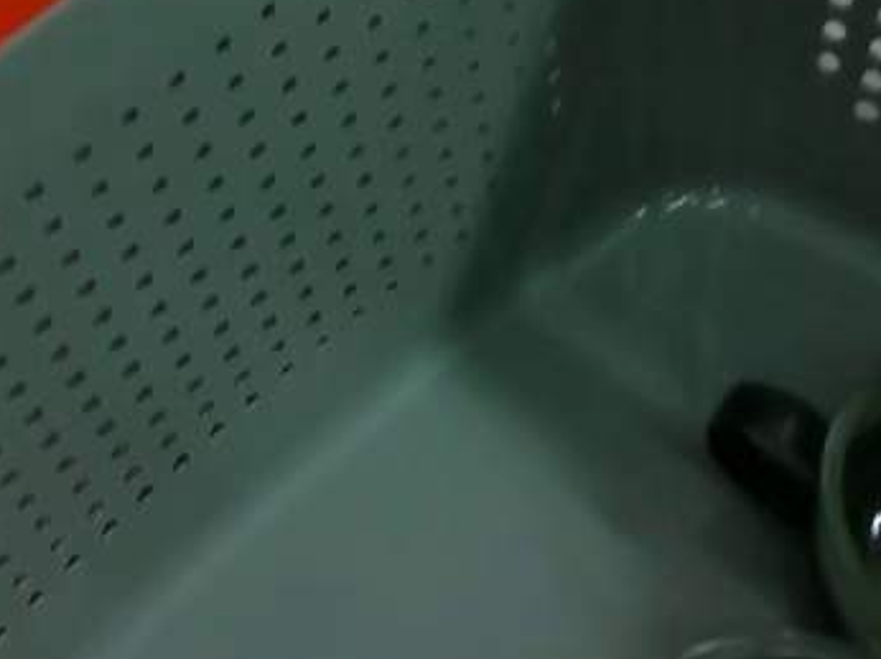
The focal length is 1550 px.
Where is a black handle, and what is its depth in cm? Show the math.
Position in the image: (765, 436)
Endpoints: (719, 410), (818, 477)
Apparent size = sqrt((818 - 719)^2 + (477 - 410)^2) = 120 px
Actual size: about 2.4 cm
Distance = focal length * actual size / apparent size = 1550 * 2.4 / 120 = 31.0 cm
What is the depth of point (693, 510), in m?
0.34
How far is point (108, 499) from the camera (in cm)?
31.7
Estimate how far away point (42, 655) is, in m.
0.33
